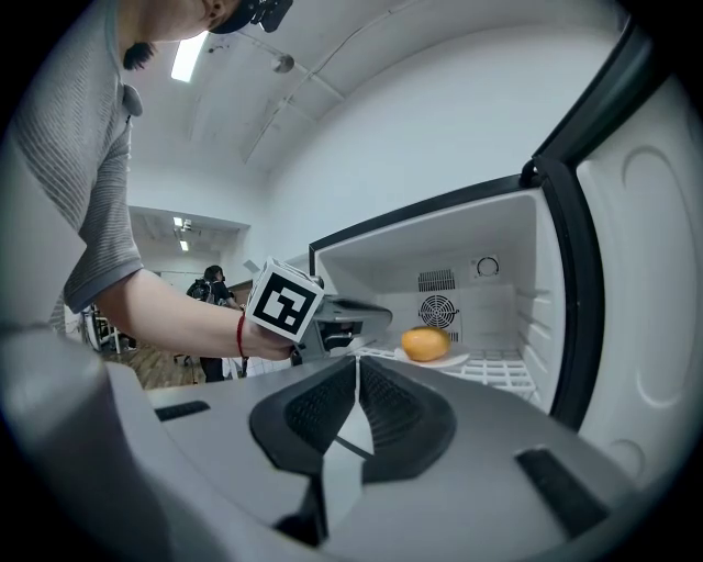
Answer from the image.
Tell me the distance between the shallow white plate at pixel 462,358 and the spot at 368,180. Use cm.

Approximately 115.4 centimetres.

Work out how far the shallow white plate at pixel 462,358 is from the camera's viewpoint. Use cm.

Close to 25.1 centimetres.

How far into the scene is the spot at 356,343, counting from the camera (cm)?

The camera is 40.4 centimetres from the spot at 356,343.

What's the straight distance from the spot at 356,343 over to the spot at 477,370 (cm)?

approx 27.3 centimetres

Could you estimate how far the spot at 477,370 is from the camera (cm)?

Somewhere near 21.6 centimetres.

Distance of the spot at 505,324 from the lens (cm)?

26.8 centimetres or so.

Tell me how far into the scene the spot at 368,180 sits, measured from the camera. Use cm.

About 105.6 centimetres.

